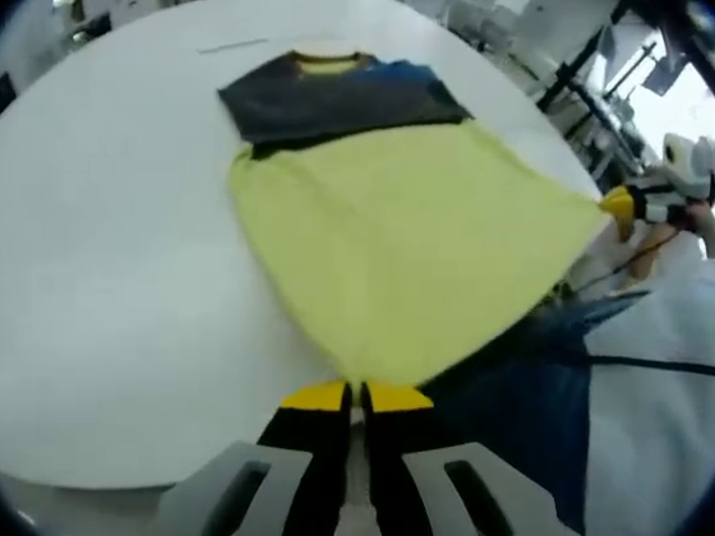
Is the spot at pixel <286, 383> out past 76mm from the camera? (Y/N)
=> Y.
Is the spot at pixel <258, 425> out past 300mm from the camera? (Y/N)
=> N.
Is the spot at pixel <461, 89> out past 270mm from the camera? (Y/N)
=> Y.
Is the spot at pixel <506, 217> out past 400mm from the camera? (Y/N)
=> N.
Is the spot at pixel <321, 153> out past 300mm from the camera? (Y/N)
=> N.
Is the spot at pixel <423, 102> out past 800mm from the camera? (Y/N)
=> N.
